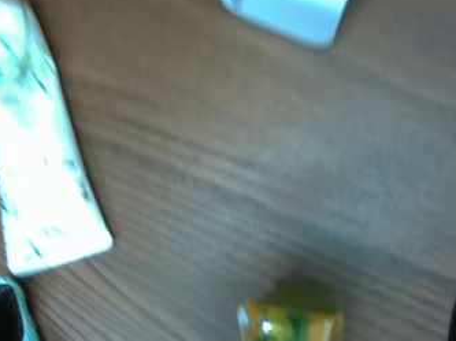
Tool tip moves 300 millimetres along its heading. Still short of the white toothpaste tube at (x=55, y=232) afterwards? No.
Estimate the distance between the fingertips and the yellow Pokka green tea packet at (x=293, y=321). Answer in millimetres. The distance from the fingertips to the yellow Pokka green tea packet at (x=293, y=321) is 76 millimetres.
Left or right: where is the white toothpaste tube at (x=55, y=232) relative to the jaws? To reach the white toothpaste tube at (x=55, y=232), the hand has to go left.
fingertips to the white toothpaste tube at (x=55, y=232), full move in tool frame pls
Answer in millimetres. In the gripper's frame, the offset from the fingertips to the white toothpaste tube at (x=55, y=232) is 123 millimetres to the left, 109 millimetres down and 180 millimetres forward.
